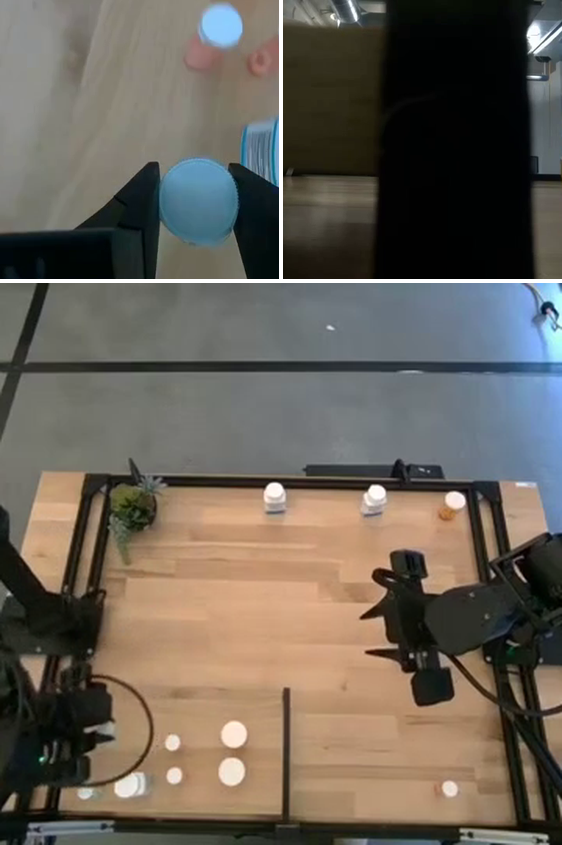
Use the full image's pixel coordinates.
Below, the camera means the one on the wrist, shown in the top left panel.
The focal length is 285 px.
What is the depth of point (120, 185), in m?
0.215
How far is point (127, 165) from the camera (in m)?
0.217
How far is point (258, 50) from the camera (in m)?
0.234
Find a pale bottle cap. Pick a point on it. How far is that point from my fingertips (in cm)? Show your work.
Where the fingertips would meet: pixel (196, 179), depth ≈ 11.0 cm
Pale bottle cap: pixel (197, 200), depth ≈ 9.1 cm
Ahead = object depth - fingertip depth = 9.1 - 11.0 = -1.9 cm
Right of the fingertips ≈ -0.1 cm
Down from the fingertips ≈ 0.4 cm
Total distance = √(ahead² + right² + down²) = √((-1.9)² + (-0.1)² + 0.4²) = 1.9 cm
